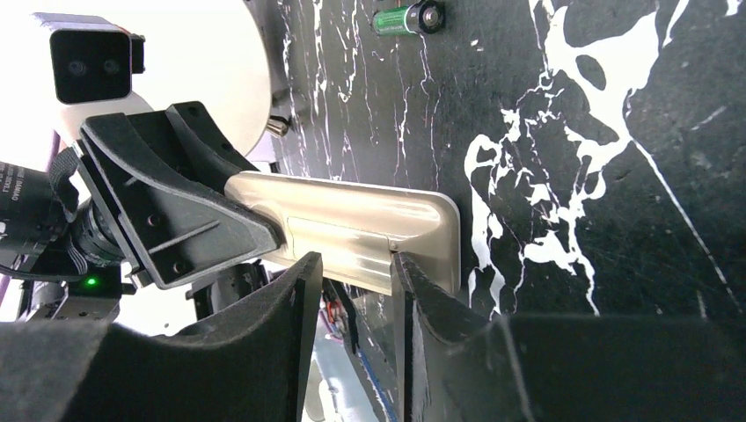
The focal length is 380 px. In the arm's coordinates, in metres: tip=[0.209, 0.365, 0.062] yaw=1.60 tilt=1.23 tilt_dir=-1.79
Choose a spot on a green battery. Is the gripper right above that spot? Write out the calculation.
Green battery: pixel (399, 25)
Going straight down, the gripper lands at: (450, 235)
Error right in the image ≈ -0.035 m
Error up in the image ≈ 0.075 m
Image right, in the arm's axes = (cos(yaw), sin(yaw)) = (cos(1.60), sin(1.60)) = (-0.029, 1.000)
Image up, in the arm's axes = (-sin(yaw), cos(yaw)) = (-1.000, -0.029)
Move = error right * image right + error up * image up = -0.035 * (-0.029, 1.000) + 0.075 * (-1.000, -0.029) = (-0.074, -0.037) m
New position = tip + move = (0.209, 0.365) + (-0.074, -0.037) = (0.135, 0.328) m
Length of the move = sqrt((-0.074)^2 + (-0.037)^2) = 0.083 m
Lined up (within 0.02 m)? 0.083 >= 0.02, so no
